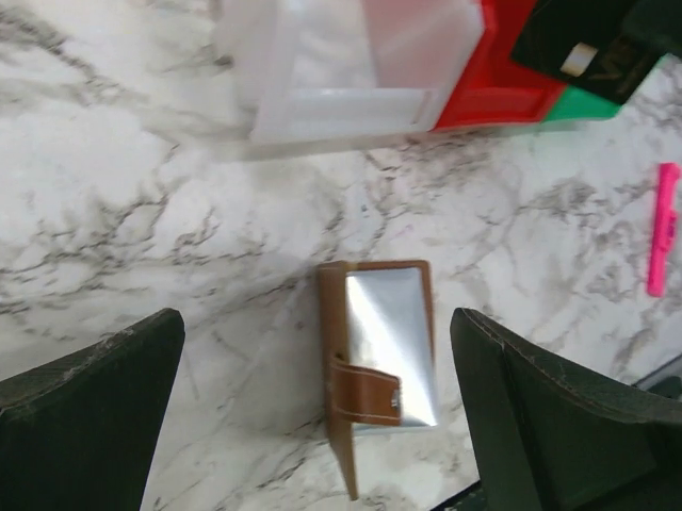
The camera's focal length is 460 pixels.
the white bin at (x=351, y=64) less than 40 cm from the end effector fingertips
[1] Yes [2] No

[1] Yes

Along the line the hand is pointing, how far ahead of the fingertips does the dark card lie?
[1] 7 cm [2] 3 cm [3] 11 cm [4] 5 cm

[3] 11 cm

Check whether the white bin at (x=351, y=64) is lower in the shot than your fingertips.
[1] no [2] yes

[1] no

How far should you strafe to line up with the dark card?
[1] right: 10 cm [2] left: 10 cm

[1] right: 10 cm

